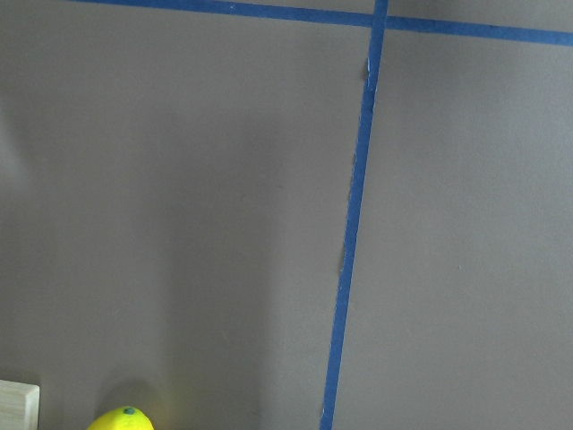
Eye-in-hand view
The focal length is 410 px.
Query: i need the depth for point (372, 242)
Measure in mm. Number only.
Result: 337
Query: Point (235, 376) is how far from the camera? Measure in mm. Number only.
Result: 352
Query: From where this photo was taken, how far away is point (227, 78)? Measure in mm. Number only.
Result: 337
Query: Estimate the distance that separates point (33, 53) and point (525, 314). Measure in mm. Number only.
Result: 460
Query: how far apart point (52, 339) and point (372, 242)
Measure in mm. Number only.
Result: 290
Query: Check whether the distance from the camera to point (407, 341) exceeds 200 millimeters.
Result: yes
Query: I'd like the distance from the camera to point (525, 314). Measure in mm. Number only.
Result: 331
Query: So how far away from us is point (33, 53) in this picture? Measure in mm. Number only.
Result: 348
